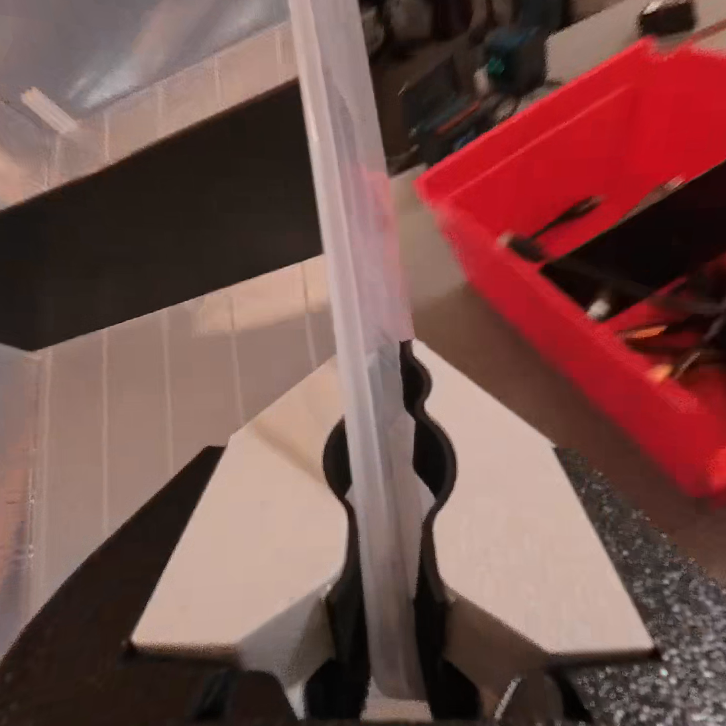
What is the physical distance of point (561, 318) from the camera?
0.307 m

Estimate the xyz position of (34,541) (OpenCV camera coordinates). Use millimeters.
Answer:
(-144, 80, 238)

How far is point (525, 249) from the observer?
1.354ft

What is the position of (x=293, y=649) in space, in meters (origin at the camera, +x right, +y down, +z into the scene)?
(-0.009, 0.037, 0.066)

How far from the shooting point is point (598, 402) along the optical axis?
0.339m

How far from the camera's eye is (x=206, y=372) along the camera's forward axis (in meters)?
0.228

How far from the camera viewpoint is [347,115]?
138 millimetres

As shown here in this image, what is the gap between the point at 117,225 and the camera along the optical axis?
0.640ft

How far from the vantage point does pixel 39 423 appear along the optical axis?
25.7 centimetres

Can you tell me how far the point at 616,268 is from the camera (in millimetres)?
346

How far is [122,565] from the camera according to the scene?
0.073 m
